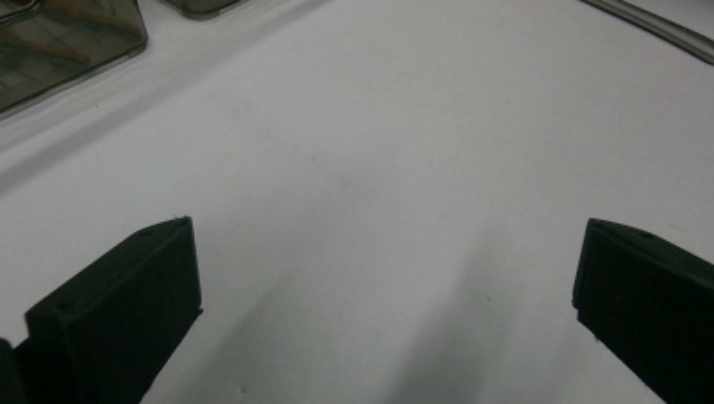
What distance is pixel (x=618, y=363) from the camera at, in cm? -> It's roughly 12 centimeters from the lens.
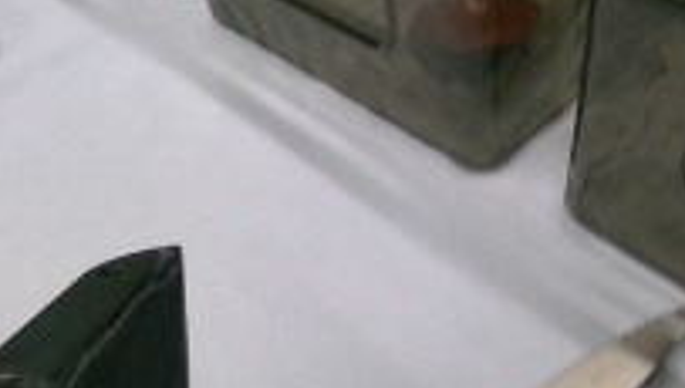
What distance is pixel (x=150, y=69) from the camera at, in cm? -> It's roughly 29 centimeters from the lens.
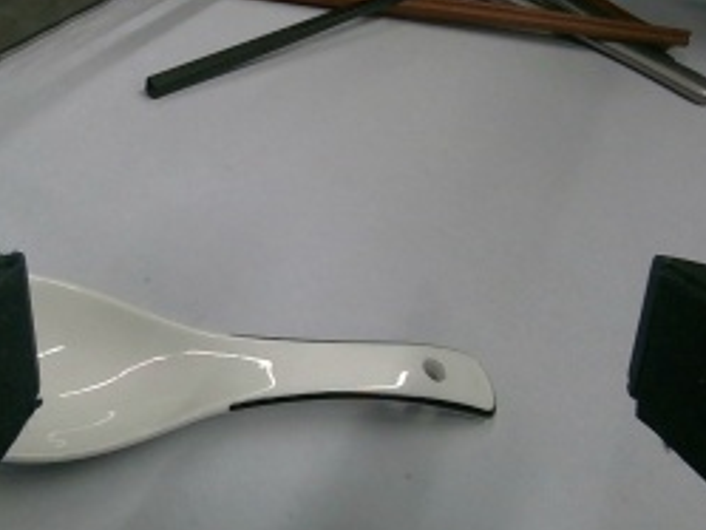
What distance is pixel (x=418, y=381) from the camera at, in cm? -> It's roughly 14 centimeters from the lens.
